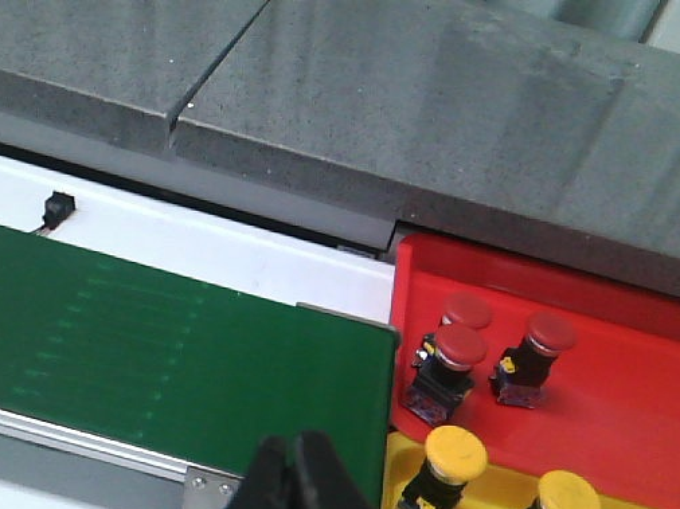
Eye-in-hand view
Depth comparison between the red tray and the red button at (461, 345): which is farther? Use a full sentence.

Of the red tray and the red button at (461, 345), the more distant from the viewpoint is the red tray.

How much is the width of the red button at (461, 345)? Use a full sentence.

To fit around the red button at (461, 345), the fingers should spread 3.6 centimetres.

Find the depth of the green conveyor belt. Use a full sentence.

Seen from the camera, the green conveyor belt lies at a depth of 41.8 centimetres.

